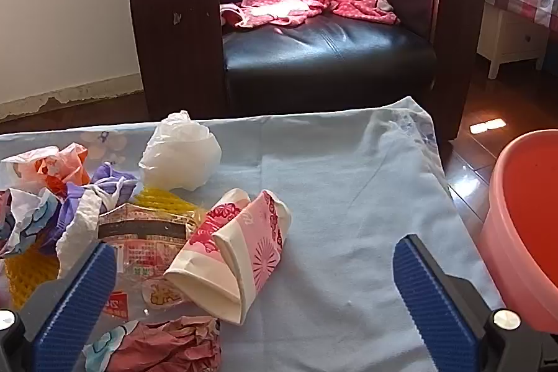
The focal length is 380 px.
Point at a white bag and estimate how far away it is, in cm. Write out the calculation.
Location: (182, 155)
Opposite edges: (143, 152), (221, 151)
Size in pixels = √((221 - 143)² + (152 - 151)²) = 78 px
Physical size ≈ 6.0 cm
Distance from the camera = focal length × physical size / size in pixels = 380 × 6.0 / 78 = 29.2 cm
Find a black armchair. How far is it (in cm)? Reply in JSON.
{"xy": [326, 63], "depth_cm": 86.4}
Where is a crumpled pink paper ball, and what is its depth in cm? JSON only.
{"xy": [161, 360], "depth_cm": 15.8}
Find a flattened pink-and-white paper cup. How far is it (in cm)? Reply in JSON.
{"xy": [241, 254], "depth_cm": 18.9}
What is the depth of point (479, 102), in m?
1.351
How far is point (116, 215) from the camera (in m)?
0.211
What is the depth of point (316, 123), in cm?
34.8
